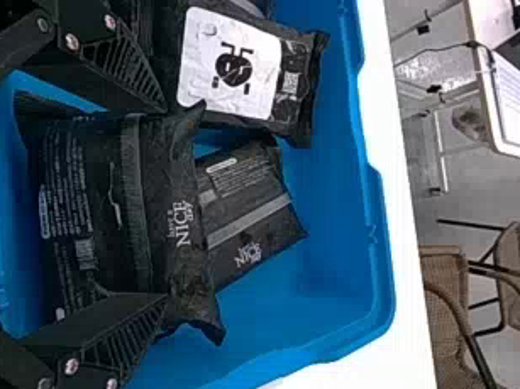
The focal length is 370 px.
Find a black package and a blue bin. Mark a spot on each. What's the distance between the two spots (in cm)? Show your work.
Black package: at (253, 227), depth: about 24.6 cm
Blue bin: at (309, 308), depth: about 26.9 cm
Difference in the image plane: about 7.2 cm
Depth difference = 26.9 - 24.6 = 2.3 cm
Total distance = sqrt(difference in the image plane^2 + depth difference^2) = sqrt(7.2^2 + 2.3^2) = 7.6 cm
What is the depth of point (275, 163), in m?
0.269
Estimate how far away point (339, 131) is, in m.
0.286
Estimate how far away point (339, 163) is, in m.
0.286
